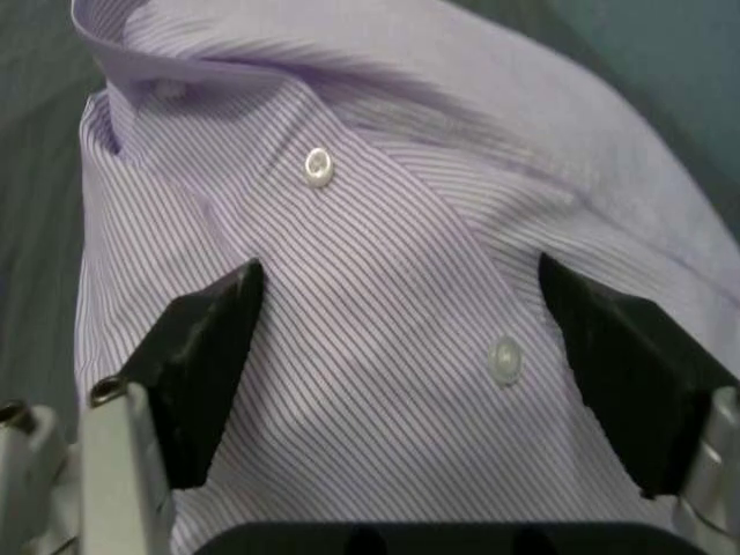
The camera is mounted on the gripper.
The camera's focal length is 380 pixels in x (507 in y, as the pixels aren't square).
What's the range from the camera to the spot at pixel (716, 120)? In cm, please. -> 26.7 cm
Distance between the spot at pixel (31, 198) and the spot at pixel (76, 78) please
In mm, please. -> 88 mm
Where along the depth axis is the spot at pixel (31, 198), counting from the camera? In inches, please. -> 10.3 in
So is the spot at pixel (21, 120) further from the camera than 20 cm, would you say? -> yes
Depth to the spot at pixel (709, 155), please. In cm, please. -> 27.1 cm
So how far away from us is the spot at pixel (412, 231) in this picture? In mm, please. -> 137 mm
